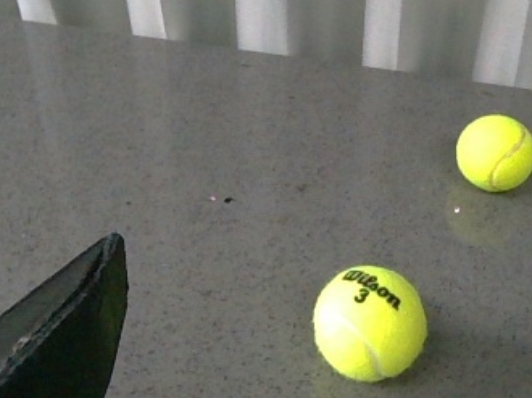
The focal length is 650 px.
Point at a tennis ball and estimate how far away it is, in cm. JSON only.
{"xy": [371, 324], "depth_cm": 36.1}
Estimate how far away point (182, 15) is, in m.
0.788
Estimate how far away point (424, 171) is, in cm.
58.4
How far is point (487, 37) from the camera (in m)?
0.715
